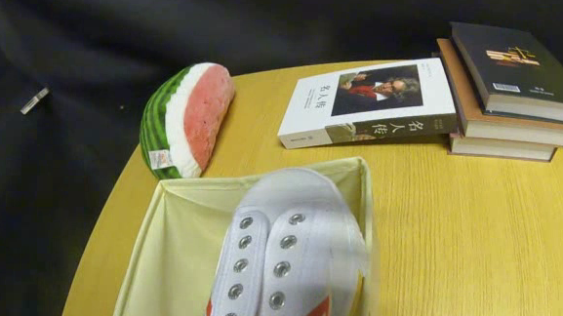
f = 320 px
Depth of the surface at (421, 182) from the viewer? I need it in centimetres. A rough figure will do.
about 40 centimetres
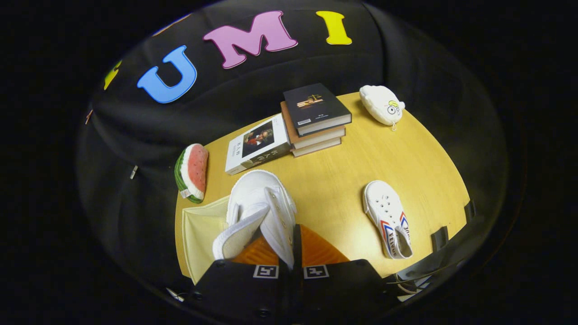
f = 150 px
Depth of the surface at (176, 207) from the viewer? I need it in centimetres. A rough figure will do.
about 53 centimetres
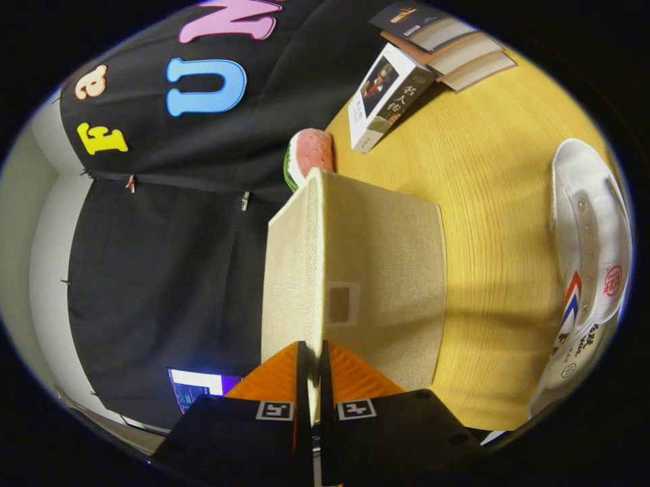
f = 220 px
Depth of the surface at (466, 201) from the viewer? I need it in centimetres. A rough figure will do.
about 22 centimetres
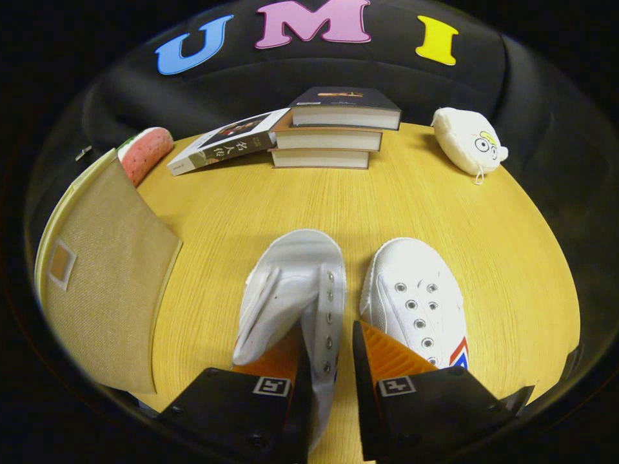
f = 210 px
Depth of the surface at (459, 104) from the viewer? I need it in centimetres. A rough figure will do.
about 47 centimetres
